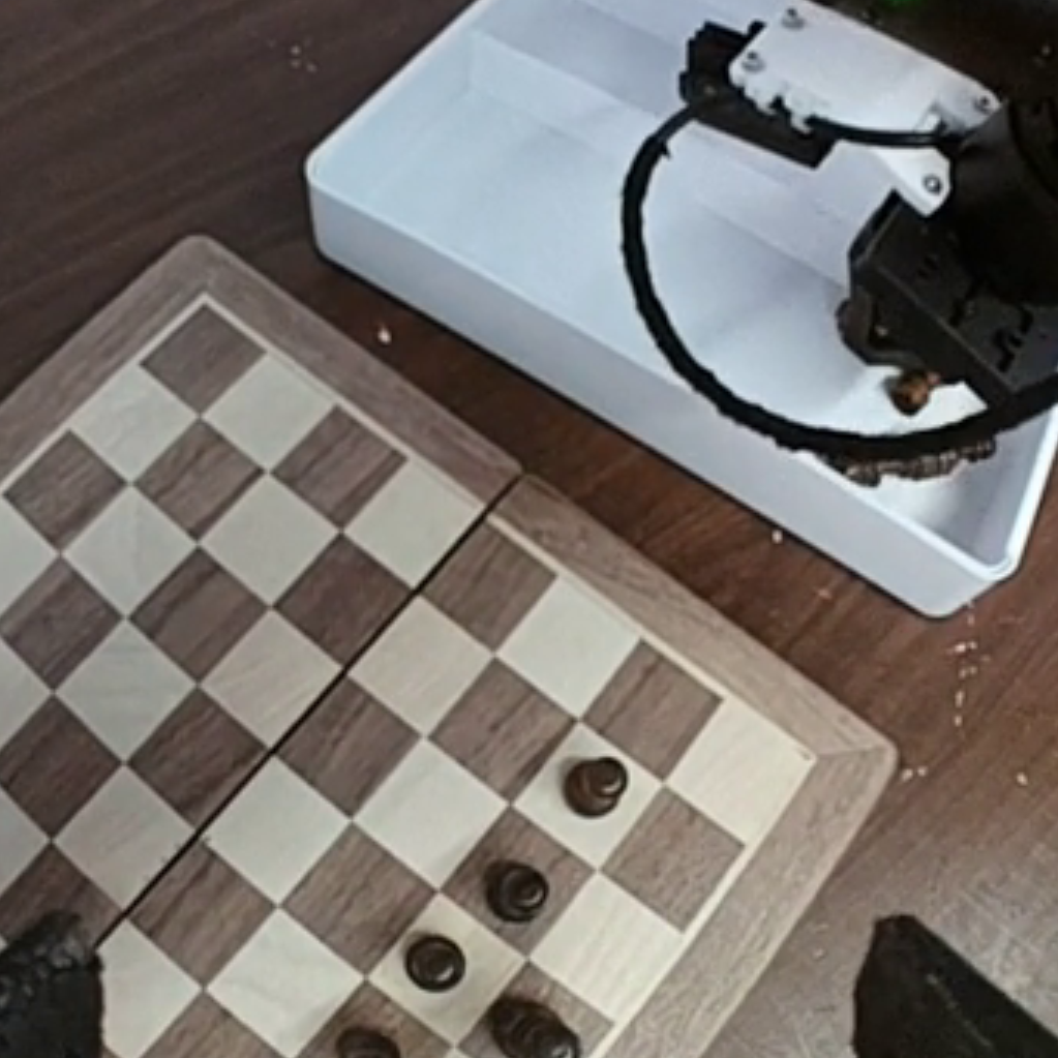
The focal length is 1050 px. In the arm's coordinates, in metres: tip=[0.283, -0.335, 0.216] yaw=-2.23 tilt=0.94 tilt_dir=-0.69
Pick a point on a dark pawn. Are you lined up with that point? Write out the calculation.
Dark pawn: at (516, 888)
Where the gripper would land, going straight down: (445, 979)
Gap right in the picture ≈ 0.017 m
Gap up in the picture ≈ 0.025 m
Picture right, in the arm's axes = (cos(yaw), sin(yaw)) = (cos(-2.23), sin(-2.23)) = (-0.612, -0.790)
Picture up, in the arm's axes = (-sin(yaw), cos(yaw)) = (0.790, -0.612)
Move = gap right * picture right + gap up * picture up = 0.017 * (-0.612, -0.790) + 0.025 * (0.790, -0.612) = (0.009, -0.029) m
Target = tip + move = (0.283, -0.335) + (0.009, -0.029) = (0.292, -0.364) m
Distance to move = sqrt(0.009^2 + (-0.029)^2) = 0.030 m
Lined up (within 0.02 m)? 0.030 >= 0.02, so no
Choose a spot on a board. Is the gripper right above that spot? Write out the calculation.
Board: at (218, 659)
Where the gripper would land, going straight down: (445, 979)
Gap right in the picture ≈ -0.065 m
Gap up in the picture ≈ 0.086 m
Picture right, in the arm's axes = (cos(yaw), sin(yaw)) = (cos(-2.23), sin(-2.23)) = (-0.612, -0.790)
Picture up, in the arm's axes = (-sin(yaw), cos(yaw)) = (0.790, -0.612)
Move = gap right * picture right + gap up * picture up = -0.065 * (-0.612, -0.790) + 0.086 * (0.790, -0.612) = (0.108, -0.001) m
Target = tip + move = (0.283, -0.335) + (0.108, -0.001) = (0.391, -0.336) m
Distance to move = sqrt(0.108^2 + (-0.001)^2) = 0.108 m
Lined up (within 0.02 m)? 0.108 >= 0.02, so no
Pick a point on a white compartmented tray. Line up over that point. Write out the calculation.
White compartmented tray: at (466, 184)
Where the gripper would land, going straight down: (445, 979)
Gap right in the picture ≈ 0.002 m
Gap up in the picture ≈ 0.280 m
Picture right, in the arm's axes = (cos(yaw), sin(yaw)) = (cos(-2.23), sin(-2.23)) = (-0.612, -0.790)
Picture up, in the arm's axes = (-sin(yaw), cos(yaw)) = (0.790, -0.612)
Move = gap right * picture right + gap up * picture up = 0.002 * (-0.612, -0.790) + 0.280 * (0.790, -0.612) = (0.220, -0.173) m
Target = tip + move = (0.283, -0.335) + (0.220, -0.173) = (0.503, -0.508) m
Distance to move = sqrt(0.220^2 + (-0.173)^2) = 0.280 m
Lined up to begin with (within 0.02 m)? 0.280 >= 0.02, so no
